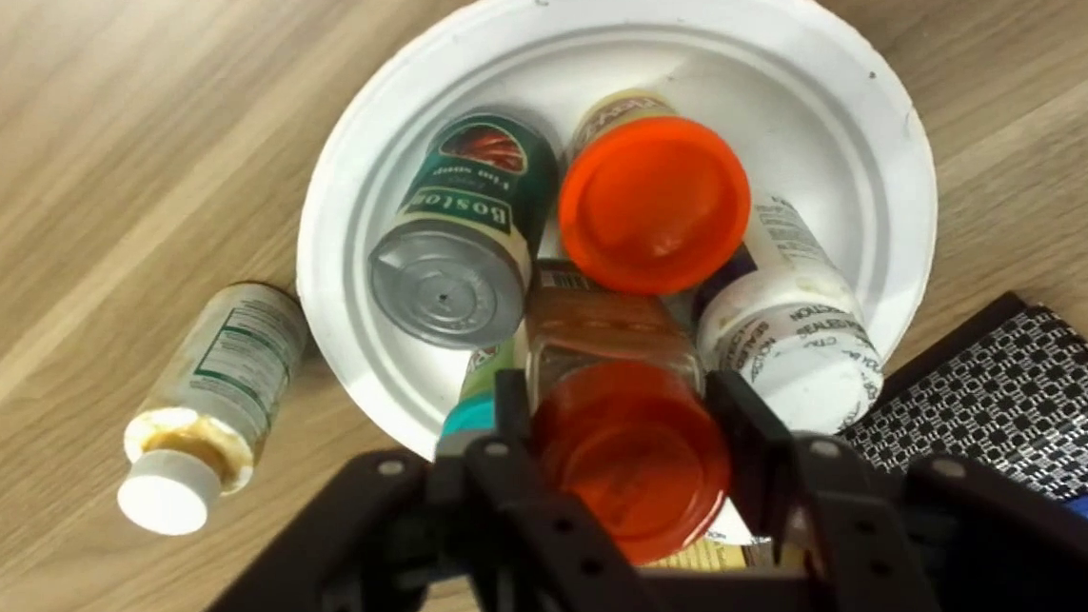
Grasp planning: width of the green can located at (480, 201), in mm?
The green can located at (480, 201): about 40 mm.
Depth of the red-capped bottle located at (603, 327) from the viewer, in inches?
Roughly 7.0 in from the viewpoint.
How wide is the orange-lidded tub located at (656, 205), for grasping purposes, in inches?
Something like 2.0 in.
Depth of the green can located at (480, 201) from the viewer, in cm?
I'd estimate 18.7 cm.
